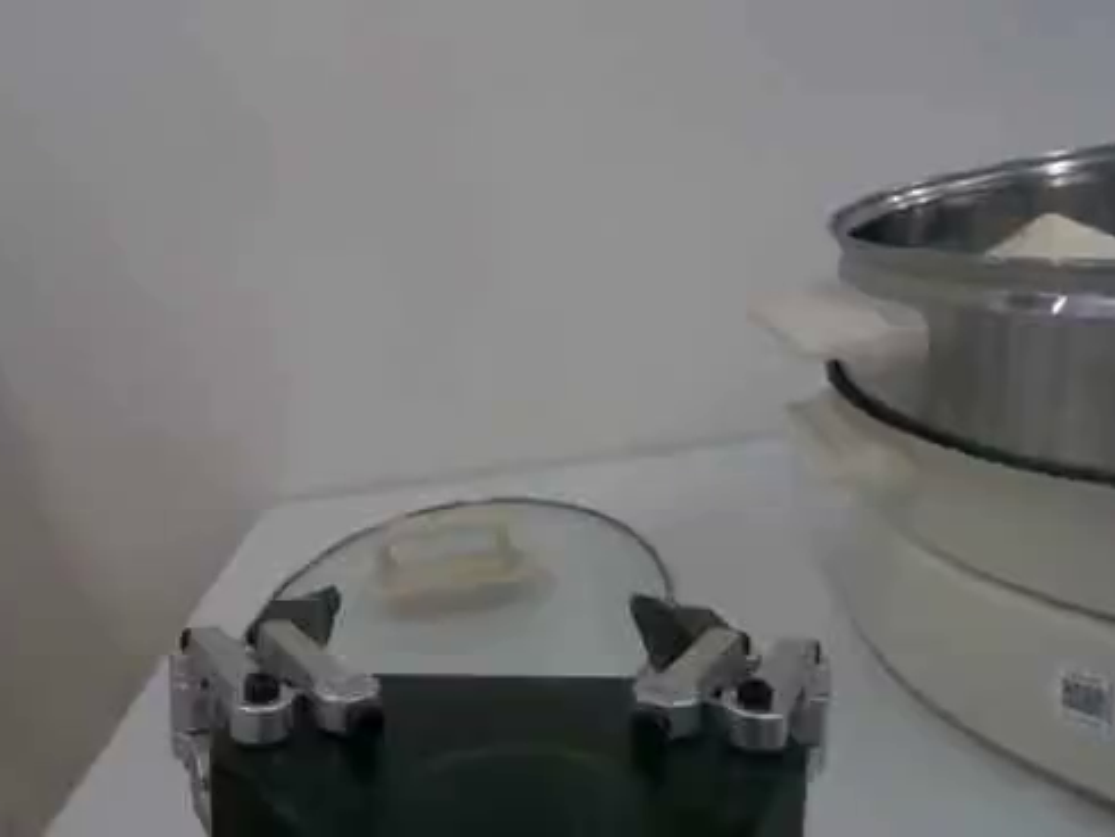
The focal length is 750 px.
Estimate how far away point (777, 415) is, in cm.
63.9
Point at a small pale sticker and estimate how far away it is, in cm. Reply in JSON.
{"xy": [1084, 690], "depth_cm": 27.7}
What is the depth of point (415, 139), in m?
0.59
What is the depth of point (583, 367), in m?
0.64
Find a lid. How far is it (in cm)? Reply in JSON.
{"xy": [488, 587], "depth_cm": 50.4}
